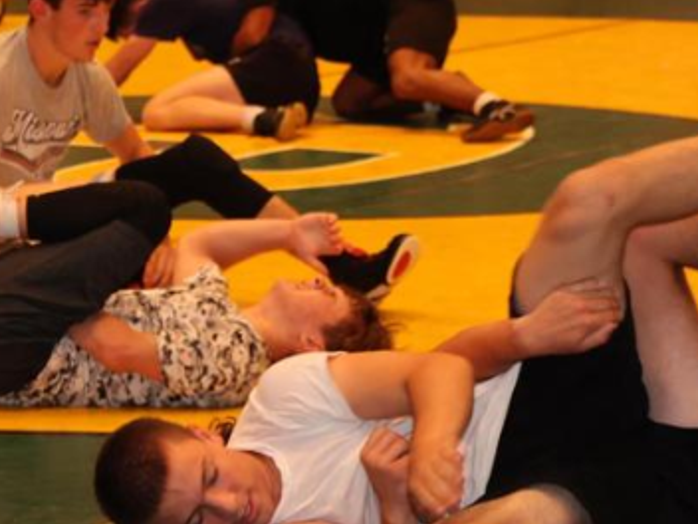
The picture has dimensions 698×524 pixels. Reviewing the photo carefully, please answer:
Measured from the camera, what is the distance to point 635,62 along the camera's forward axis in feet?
37.3

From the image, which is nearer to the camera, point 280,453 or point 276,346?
point 280,453

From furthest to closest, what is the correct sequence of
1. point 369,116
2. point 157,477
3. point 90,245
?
1. point 369,116
2. point 90,245
3. point 157,477

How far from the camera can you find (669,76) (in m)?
10.9

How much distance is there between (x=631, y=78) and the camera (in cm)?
1089

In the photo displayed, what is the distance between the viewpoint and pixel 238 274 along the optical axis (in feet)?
23.9

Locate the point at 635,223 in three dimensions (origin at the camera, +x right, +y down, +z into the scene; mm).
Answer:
(443, -60, 4155)

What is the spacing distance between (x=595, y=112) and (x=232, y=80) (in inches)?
53.8

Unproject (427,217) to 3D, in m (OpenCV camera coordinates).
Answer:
(0.23, -0.13, 8.00)

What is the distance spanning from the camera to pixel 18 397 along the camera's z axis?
5807 mm

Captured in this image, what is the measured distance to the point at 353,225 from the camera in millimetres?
7807

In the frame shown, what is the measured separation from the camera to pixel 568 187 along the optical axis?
13.6 feet

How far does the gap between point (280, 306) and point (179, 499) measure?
1951 mm

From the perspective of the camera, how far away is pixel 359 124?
10.1 metres

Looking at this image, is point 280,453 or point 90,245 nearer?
point 280,453

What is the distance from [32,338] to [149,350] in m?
0.25

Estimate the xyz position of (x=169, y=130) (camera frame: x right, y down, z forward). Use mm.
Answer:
(-654, -480, 9740)

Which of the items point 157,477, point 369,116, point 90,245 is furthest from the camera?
point 369,116

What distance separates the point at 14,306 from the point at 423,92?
4134 mm

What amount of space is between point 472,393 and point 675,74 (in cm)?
706

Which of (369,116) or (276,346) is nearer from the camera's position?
(276,346)

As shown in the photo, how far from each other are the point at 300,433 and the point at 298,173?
4666 millimetres

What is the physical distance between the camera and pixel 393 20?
9823 millimetres
